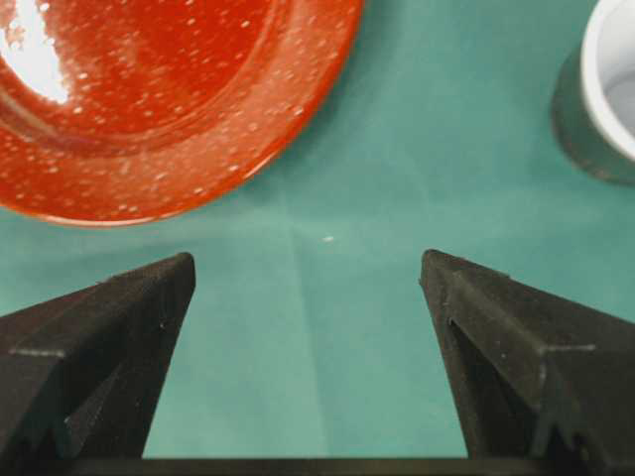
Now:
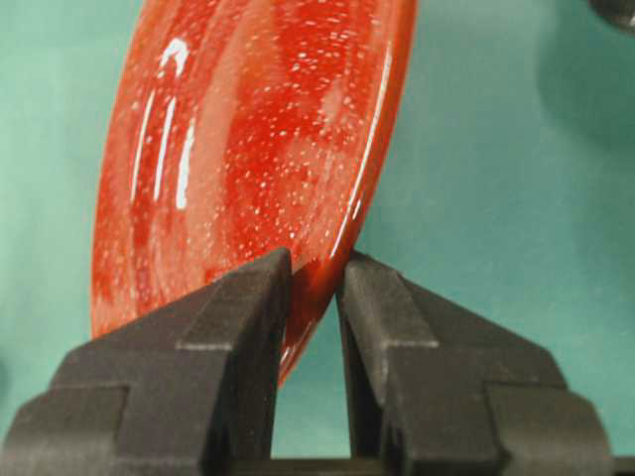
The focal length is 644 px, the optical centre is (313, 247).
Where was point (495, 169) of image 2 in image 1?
out of view
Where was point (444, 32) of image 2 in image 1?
out of view
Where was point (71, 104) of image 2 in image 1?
out of view
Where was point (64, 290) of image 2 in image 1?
out of view
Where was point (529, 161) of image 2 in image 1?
out of view
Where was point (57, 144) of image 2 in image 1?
out of view
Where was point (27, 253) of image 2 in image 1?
out of view
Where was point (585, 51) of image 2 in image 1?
out of view
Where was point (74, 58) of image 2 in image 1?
out of view
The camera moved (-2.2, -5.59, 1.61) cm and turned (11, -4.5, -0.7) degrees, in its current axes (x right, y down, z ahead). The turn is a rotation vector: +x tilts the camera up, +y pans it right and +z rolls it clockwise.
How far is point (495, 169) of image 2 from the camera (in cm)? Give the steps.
In image 1: out of view, so can't triangulate
Depth ≈ 30.4 cm
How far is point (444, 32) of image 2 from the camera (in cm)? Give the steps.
In image 1: out of view, so can't triangulate
Depth ≈ 32.1 cm
